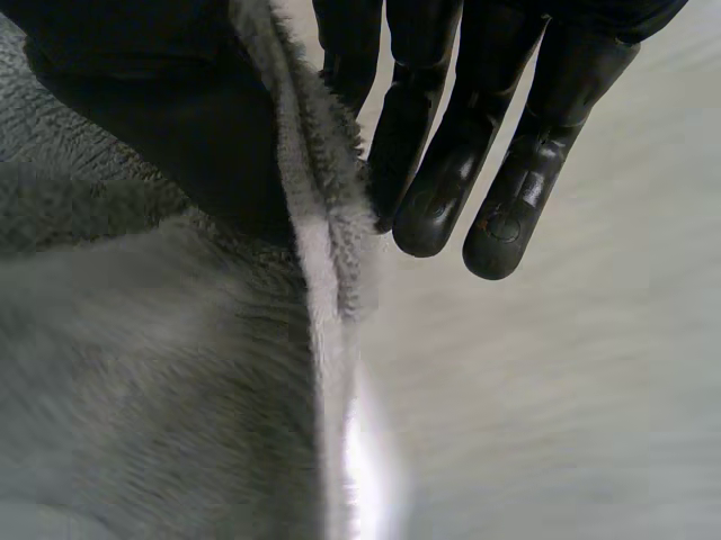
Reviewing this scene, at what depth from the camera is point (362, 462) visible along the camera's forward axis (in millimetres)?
567

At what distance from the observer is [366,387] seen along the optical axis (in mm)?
656
